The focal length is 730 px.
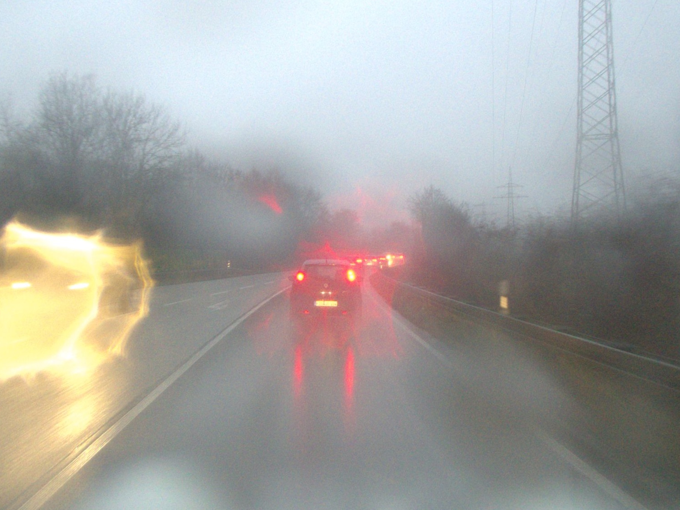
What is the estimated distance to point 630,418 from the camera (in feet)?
23.1

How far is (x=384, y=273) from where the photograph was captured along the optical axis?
52.0 metres

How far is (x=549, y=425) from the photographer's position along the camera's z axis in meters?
6.71

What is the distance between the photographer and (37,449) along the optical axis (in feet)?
19.6

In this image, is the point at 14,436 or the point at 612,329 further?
the point at 612,329

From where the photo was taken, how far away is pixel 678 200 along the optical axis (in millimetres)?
13862

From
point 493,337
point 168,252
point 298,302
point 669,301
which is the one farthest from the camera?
point 168,252

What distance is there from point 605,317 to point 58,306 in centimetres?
1266

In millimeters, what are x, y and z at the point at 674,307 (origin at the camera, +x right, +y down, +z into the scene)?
(5297, 795, 11672)

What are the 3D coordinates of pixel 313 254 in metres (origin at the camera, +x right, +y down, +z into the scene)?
(-0.56, -0.01, 15.56)

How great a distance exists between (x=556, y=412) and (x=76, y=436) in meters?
4.73

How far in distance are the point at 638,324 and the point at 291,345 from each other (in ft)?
22.4

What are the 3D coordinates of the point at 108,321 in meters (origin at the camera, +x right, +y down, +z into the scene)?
(-5.75, 1.57, 18.03)

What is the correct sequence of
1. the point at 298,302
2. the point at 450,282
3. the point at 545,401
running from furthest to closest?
1. the point at 450,282
2. the point at 298,302
3. the point at 545,401

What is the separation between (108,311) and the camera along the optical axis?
60.6 ft

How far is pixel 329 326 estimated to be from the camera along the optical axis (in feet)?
50.7

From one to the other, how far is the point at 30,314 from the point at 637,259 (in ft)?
45.1

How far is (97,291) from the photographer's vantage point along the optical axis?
1821 centimetres

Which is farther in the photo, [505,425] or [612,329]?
[612,329]

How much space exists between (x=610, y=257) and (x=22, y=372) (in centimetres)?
1122

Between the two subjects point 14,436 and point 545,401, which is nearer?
point 14,436

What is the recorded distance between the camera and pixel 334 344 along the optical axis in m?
15.4

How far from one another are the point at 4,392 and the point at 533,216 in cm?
1726
